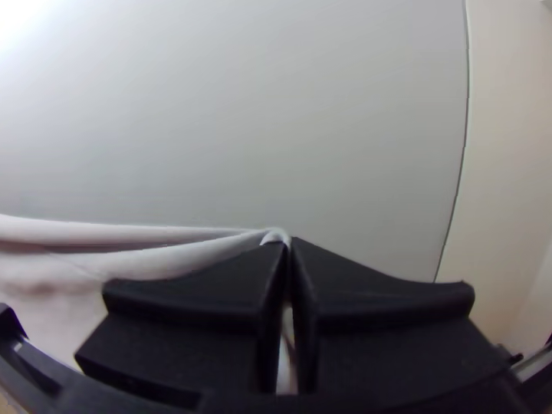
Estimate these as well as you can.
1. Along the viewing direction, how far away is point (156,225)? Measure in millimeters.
627 millimeters
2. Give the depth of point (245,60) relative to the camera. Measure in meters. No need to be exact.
0.51 meters
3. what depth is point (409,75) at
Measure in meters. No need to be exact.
0.54 meters
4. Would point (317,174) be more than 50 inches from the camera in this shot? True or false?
false
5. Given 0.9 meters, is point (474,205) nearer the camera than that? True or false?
true
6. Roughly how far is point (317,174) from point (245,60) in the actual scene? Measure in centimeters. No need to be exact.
31 centimeters
